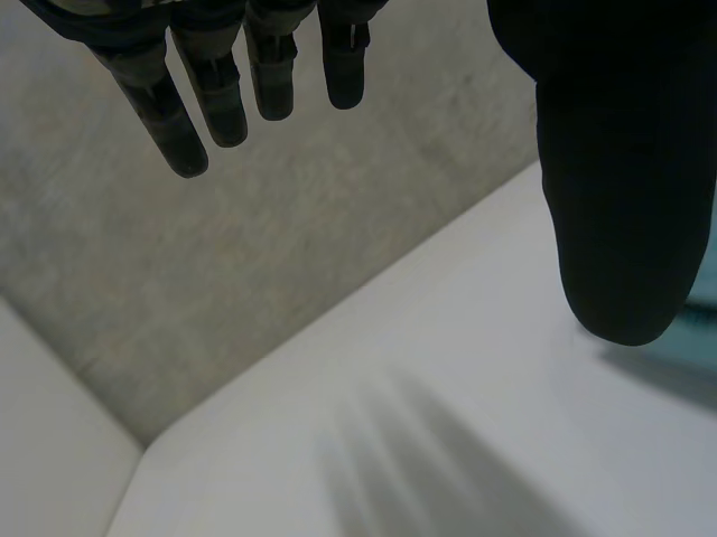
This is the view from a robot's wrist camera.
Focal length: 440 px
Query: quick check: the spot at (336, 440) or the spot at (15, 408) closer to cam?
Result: the spot at (336, 440)
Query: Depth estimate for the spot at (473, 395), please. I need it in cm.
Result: about 30.9 centimeters
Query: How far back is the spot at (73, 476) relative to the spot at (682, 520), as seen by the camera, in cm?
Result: about 29.5 centimeters
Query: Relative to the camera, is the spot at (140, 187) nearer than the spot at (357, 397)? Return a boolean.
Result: false
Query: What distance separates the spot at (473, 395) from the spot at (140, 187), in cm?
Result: about 50.3 centimeters
